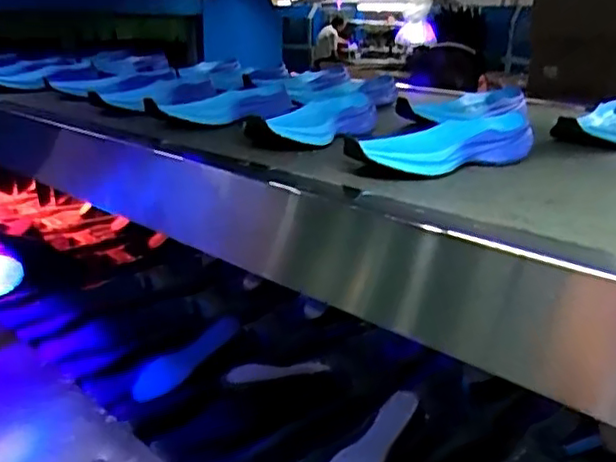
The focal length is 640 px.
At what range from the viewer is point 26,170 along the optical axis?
979 mm

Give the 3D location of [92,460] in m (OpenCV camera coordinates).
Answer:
(-0.292, 0.311, 0.871)

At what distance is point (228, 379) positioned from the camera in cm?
98.6

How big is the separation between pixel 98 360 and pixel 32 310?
282 millimetres

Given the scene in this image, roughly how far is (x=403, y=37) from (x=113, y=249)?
3.073 feet

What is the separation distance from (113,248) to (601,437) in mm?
1289

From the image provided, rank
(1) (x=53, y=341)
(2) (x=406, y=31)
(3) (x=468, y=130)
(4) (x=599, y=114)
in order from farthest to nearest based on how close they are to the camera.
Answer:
1. (2) (x=406, y=31)
2. (1) (x=53, y=341)
3. (4) (x=599, y=114)
4. (3) (x=468, y=130)

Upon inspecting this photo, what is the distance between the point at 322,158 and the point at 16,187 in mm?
1291

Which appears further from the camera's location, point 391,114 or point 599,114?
point 391,114

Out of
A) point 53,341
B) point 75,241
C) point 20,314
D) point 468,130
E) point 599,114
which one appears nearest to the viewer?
point 468,130

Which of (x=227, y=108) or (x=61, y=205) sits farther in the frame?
(x=61, y=205)

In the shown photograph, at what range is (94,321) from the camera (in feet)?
4.083

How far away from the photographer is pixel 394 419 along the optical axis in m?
0.942

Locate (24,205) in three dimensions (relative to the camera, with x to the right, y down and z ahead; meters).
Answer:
(-0.920, -0.083, 2.089)

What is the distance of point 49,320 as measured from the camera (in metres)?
1.338

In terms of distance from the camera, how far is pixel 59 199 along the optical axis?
190.6cm

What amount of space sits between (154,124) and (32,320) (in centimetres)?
66.9

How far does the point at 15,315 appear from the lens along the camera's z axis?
1.354m

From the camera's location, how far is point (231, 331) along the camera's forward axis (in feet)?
3.789

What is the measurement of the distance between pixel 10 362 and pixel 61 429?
20.9cm

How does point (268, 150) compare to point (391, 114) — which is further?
point (391, 114)

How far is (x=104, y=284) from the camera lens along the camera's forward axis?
1.561 metres

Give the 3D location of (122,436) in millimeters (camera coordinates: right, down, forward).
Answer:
(-264, 292, 913)
